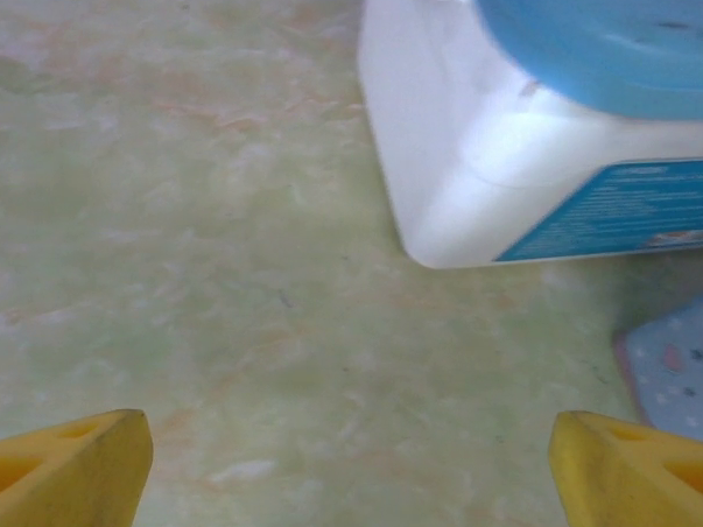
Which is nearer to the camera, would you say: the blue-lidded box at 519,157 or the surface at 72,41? the blue-lidded box at 519,157
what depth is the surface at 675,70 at approximately 5 inches
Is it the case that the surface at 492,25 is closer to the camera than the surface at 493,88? yep
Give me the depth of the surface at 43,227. approximately 10 inches
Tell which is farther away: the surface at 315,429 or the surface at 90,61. the surface at 90,61
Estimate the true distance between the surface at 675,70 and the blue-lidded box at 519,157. approximately 2 inches
